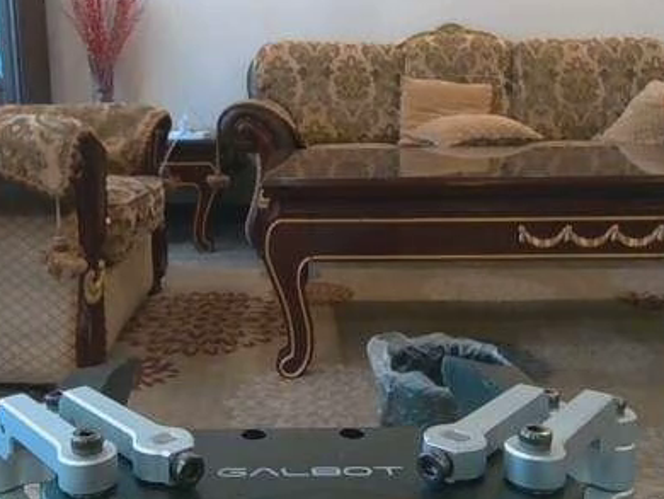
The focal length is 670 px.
camera-to-point at column 649, row 336 distance - 7 ft
the point at column 397, row 31 depth estimate - 12 ft
the point at column 615, row 62 distance from viewpoint - 11 ft
the point at column 606, row 358-the point at column 407, row 130 closer to camera - The point at column 606, row 358
the point at column 477, row 249 observed depth - 6 ft
the point at column 252, row 281 depth (from camera) - 8 ft
